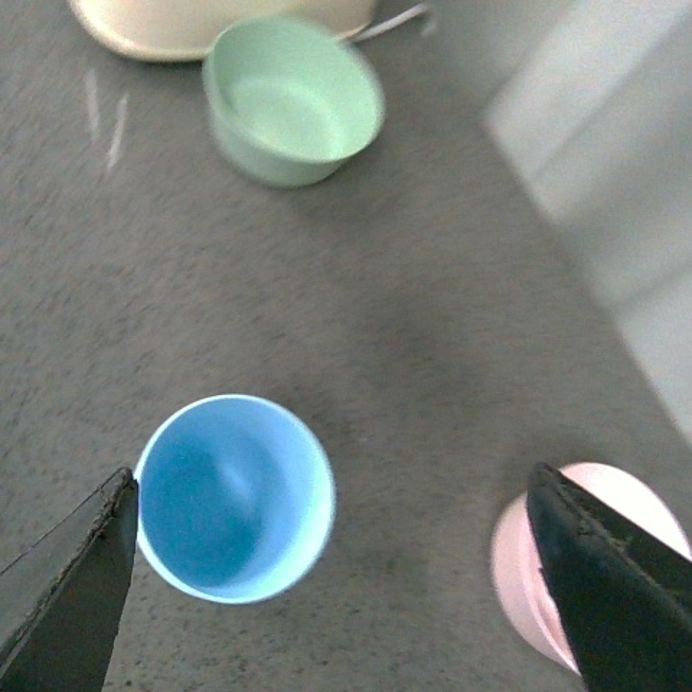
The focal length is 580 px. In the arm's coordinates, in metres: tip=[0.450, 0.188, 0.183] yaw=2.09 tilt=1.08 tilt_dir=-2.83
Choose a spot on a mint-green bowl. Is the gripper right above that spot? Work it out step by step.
Mint-green bowl: pixel (294, 98)
Going straight down, the gripper lands at: (164, 583)
Gap right in the picture ≈ 0.063 m
Gap up in the picture ≈ 0.344 m
Picture right, in the arm's axes = (cos(yaw), sin(yaw)) = (cos(2.09), sin(2.09)) = (-0.496, 0.868)
Picture up, in the arm's axes = (-sin(yaw), cos(yaw)) = (-0.868, -0.496)
Move = gap right × picture right + gap up × picture up = 0.063 × (-0.496, 0.868) + 0.344 × (-0.868, -0.496) = (-0.330, -0.116) m
New position = tip + move = (0.450, 0.188) + (-0.330, -0.116) = (0.120, 0.072) m
Distance to move = √((-0.330)² + (-0.116)²) = 0.350 m
Lined up (within 0.02 m)? 0.350 ≥ 0.02, so no
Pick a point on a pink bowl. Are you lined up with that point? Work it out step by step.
Pink bowl: pixel (516, 571)
Going straight down, the gripper lands at: (164, 583)
Gap right in the picture ≈ 0.201 m
Gap up in the picture ≈ 0.022 m
Picture right, in the arm's axes = (cos(yaw), sin(yaw)) = (cos(2.09), sin(2.09)) = (-0.496, 0.868)
Picture up, in the arm's axes = (-sin(yaw), cos(yaw)) = (-0.868, -0.496)
Move = gap right × picture right + gap up × picture up = 0.201 × (-0.496, 0.868) + 0.022 × (-0.868, -0.496) = (-0.119, 0.164) m
New position = tip + move = (0.450, 0.188) + (-0.119, 0.164) = (0.331, 0.352) m
Distance to move = √((-0.119)² + 0.164²) = 0.203 m
Lined up (within 0.02 m)? 0.203 ≥ 0.02, so no
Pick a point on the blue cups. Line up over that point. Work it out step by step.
Blue cups: pixel (237, 498)
Going straight down, the gripper lands at: (164, 583)
Gap right in the picture ≈ 0.046 m
Gap up in the picture ≈ 0.053 m
Picture right, in the arm's axes = (cos(yaw), sin(yaw)) = (cos(2.09), sin(2.09)) = (-0.496, 0.868)
Picture up, in the arm's axes = (-sin(yaw), cos(yaw)) = (-0.868, -0.496)
Move = gap right × picture right + gap up × picture up = 0.046 × (-0.496, 0.868) + 0.053 × (-0.868, -0.496) = (-0.069, 0.014) m
New position = tip + move = (0.450, 0.188) + (-0.069, 0.014) = (0.381, 0.202) m
Distance to move = √((-0.069)² + 0.014²) = 0.070 m
Lined up already (within 0.02 m)? 0.070 ≥ 0.02, so no
